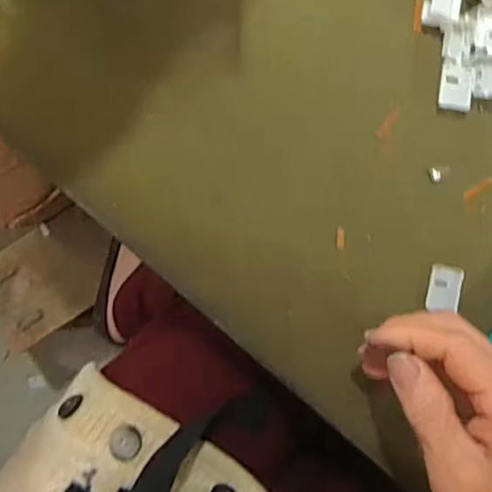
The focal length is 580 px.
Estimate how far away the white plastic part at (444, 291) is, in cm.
35.5
